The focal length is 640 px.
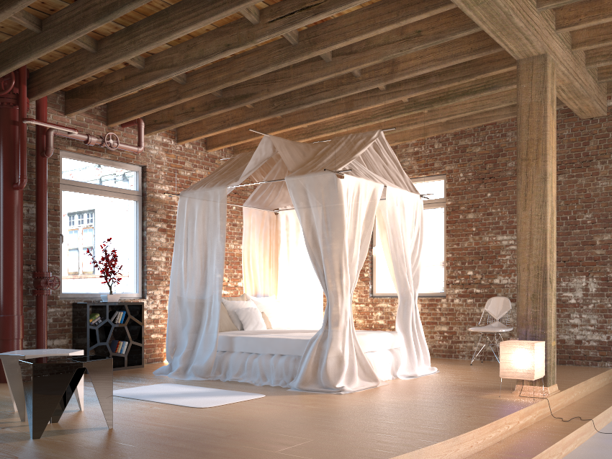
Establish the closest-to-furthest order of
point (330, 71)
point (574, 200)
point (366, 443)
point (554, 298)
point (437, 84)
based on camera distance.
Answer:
point (366, 443) → point (554, 298) → point (330, 71) → point (437, 84) → point (574, 200)

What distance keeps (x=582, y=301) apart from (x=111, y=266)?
19.5 feet

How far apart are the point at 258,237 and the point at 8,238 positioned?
3100 mm

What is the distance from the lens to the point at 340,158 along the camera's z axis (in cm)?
655

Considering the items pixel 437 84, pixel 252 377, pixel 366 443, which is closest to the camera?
pixel 366 443

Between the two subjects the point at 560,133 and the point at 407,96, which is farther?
the point at 560,133

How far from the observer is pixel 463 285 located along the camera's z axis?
8.99 m

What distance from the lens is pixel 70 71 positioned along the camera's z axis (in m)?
6.79

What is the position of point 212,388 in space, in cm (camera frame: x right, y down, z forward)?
(-92, 155, 610)

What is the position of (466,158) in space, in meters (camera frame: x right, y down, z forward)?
(2.27, -1.00, 9.15)

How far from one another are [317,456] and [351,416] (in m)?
1.21

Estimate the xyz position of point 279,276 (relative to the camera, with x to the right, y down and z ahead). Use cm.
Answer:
(-37, 66, 888)

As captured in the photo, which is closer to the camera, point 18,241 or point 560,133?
point 18,241

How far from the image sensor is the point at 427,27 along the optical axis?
6.33 meters

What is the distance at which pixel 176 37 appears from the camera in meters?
5.91

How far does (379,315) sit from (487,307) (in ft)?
5.98

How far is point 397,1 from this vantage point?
588 centimetres

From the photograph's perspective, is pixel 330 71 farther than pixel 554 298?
Yes

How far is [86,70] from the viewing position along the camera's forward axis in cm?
662

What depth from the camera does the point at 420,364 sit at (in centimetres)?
715

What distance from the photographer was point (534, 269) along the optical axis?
19.2 ft

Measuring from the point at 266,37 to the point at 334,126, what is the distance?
3.16 metres

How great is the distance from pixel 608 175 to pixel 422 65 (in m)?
2.93
